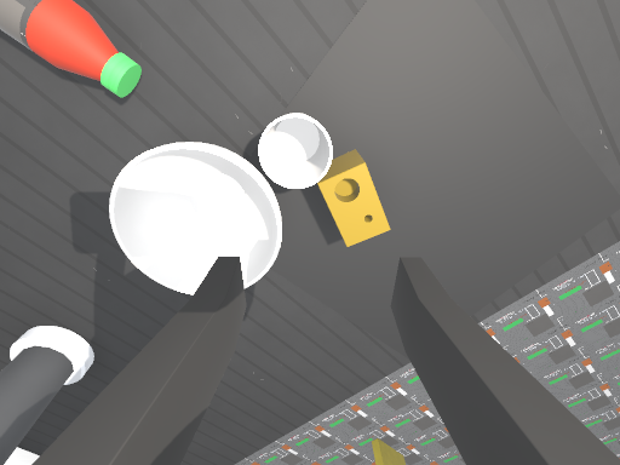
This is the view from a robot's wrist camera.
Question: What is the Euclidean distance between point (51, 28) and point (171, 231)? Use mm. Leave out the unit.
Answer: 172

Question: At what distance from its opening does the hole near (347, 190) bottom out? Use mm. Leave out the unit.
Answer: 15

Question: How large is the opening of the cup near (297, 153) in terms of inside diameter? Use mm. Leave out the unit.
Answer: 51

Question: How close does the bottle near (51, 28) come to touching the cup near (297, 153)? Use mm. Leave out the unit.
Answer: 112

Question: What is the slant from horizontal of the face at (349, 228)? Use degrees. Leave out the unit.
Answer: 0

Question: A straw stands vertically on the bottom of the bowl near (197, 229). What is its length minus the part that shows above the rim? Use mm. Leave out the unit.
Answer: 68

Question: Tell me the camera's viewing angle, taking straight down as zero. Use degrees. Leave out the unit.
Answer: 27

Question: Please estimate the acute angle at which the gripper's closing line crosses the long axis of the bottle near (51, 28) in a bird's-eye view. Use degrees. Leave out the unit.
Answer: 38

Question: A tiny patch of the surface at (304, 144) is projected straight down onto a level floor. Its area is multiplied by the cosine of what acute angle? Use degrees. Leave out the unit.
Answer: 0

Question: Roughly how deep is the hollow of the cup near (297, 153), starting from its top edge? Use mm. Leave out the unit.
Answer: 57

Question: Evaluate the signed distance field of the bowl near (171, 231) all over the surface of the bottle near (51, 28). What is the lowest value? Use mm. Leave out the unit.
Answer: 52

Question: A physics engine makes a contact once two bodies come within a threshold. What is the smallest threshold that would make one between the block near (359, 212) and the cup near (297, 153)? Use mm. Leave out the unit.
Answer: 6

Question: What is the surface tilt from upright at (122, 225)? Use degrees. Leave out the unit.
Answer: 7

